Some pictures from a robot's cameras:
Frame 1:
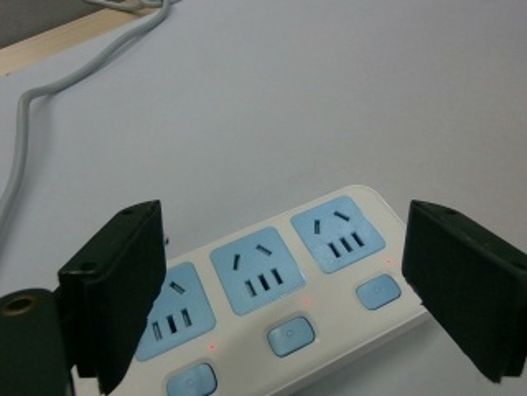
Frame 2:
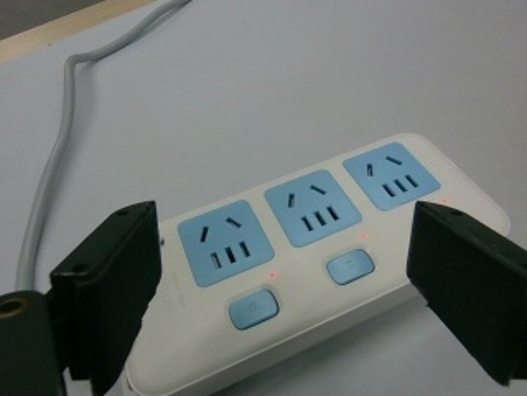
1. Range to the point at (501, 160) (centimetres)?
21.2 cm
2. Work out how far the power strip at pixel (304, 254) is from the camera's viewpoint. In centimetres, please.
14.8 cm
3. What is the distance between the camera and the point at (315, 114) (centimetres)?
24.6 cm
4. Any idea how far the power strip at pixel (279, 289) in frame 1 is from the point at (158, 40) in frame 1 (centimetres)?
28.9 cm
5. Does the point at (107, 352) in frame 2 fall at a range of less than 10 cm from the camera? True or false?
true
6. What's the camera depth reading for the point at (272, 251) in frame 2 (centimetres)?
15.0 cm
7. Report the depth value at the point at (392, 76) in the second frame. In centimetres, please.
26.8 cm
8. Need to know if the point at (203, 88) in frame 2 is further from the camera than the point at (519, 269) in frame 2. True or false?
true
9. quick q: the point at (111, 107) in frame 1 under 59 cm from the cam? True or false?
true
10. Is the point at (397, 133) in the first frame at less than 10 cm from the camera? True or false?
false
